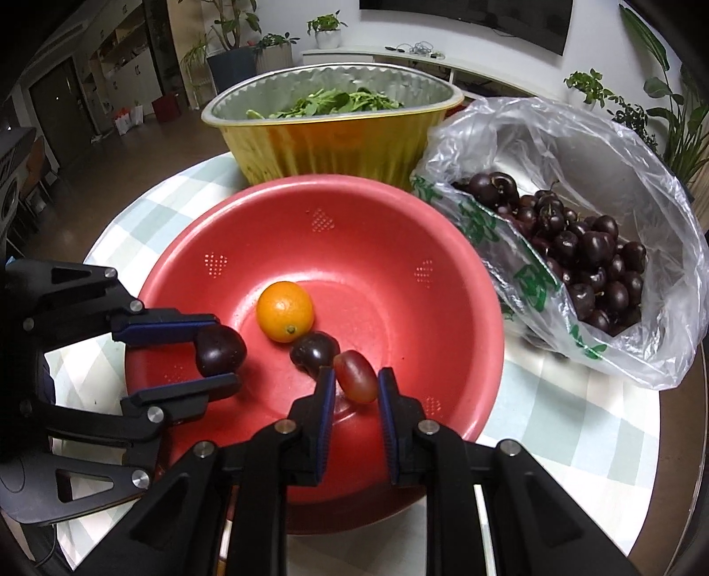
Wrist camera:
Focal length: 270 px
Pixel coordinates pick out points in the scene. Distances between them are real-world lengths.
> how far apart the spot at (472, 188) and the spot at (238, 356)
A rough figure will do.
20 cm.
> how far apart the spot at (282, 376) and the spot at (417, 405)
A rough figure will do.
9 cm.
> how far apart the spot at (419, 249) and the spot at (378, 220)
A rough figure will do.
3 cm.
